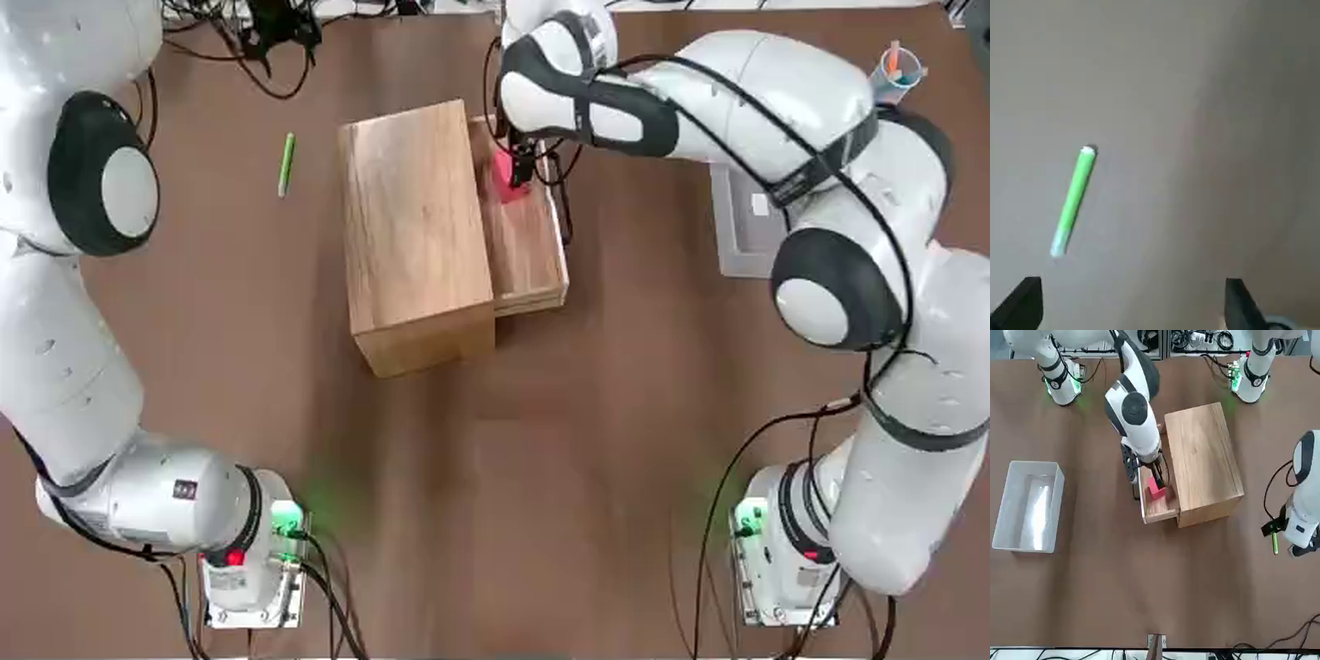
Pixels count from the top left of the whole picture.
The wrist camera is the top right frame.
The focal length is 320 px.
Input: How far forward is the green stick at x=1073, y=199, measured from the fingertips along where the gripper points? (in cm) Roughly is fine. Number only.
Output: 18
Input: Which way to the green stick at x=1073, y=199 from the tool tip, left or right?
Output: left
